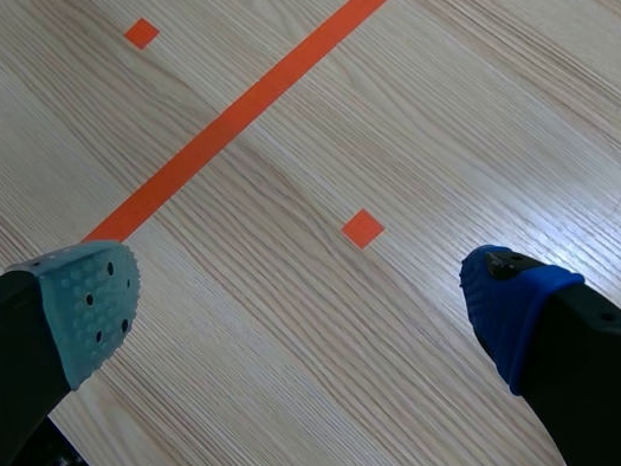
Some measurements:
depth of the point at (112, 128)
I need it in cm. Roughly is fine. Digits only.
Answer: 33
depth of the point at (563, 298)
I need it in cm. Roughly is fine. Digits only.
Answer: 8
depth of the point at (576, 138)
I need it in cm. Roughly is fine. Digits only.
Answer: 30
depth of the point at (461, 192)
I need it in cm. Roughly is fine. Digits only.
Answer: 30
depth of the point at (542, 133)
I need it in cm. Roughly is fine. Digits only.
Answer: 31
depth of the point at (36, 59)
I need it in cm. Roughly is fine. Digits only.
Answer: 35
